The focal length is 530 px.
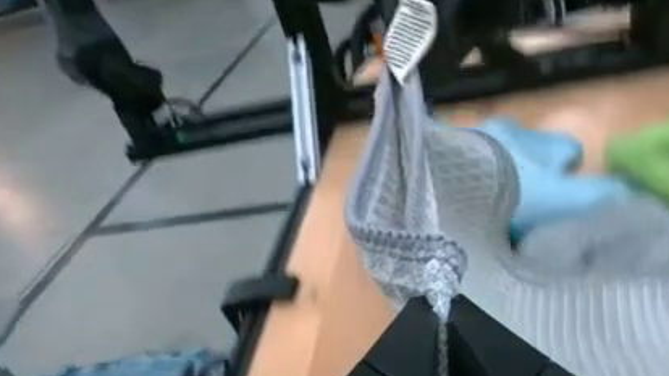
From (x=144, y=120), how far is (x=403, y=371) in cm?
66.5

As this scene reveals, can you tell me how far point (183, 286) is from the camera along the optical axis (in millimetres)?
1879

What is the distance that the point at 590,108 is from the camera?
49.3cm

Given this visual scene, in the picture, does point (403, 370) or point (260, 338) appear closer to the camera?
point (403, 370)

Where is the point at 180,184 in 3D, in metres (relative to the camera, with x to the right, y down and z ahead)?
(-0.720, -0.009, 2.551)

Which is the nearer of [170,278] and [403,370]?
[403,370]

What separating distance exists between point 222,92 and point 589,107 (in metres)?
2.752

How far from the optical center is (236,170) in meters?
2.498

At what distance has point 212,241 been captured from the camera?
81.02 inches

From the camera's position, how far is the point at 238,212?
217.8 cm

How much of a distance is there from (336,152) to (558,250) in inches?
11.72

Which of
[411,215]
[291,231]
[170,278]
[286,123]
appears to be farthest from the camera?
[170,278]

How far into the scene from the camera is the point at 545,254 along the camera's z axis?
32.0cm

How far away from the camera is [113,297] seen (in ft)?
6.407

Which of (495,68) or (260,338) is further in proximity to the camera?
(495,68)

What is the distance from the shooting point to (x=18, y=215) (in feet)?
9.038

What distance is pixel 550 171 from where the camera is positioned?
0.377 metres

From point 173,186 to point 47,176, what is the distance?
3.206ft

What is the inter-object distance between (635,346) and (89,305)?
2.033 metres

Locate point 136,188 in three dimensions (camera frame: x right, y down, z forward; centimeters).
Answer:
(-95.5, 0.6, 265.0)

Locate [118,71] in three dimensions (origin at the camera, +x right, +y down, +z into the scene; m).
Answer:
(-0.252, -0.135, 0.653)

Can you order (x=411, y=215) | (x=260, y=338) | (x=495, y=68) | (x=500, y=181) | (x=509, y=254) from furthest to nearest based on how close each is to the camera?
(x=495, y=68), (x=260, y=338), (x=509, y=254), (x=500, y=181), (x=411, y=215)

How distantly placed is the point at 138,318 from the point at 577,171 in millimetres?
1697
